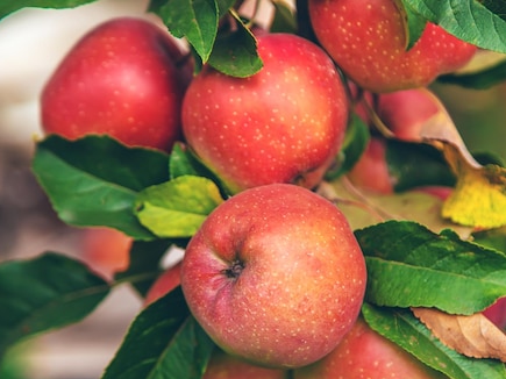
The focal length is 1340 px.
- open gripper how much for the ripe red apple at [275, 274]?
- 7.3 centimeters
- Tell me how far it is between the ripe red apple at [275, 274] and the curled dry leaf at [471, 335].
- 8.4 centimeters
